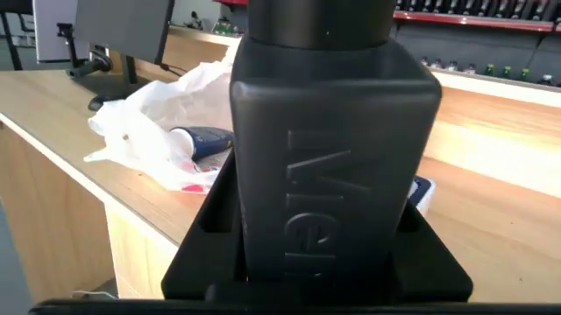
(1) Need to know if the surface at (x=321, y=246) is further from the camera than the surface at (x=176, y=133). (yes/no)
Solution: No.
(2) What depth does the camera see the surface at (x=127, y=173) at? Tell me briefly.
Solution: About 42.4 cm.
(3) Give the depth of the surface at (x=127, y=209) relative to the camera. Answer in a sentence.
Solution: That's 34.8 cm.
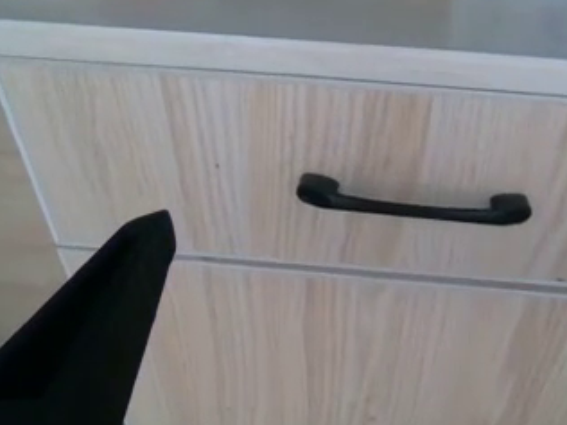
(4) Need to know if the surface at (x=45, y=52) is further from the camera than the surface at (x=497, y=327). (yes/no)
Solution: No.
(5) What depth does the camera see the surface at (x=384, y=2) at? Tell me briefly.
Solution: About 32.8 cm.
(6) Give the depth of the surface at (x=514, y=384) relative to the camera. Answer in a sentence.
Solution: That's 42.1 cm.
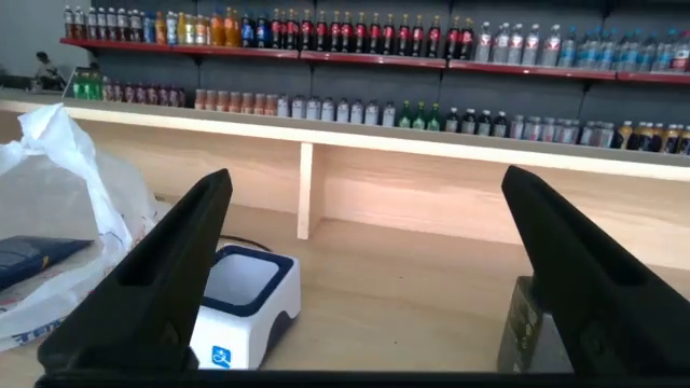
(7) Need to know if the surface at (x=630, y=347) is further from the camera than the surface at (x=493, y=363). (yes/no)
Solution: No.
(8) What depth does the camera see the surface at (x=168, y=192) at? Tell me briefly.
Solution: About 72.1 cm.
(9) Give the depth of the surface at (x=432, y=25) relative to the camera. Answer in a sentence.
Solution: That's 191.8 cm.
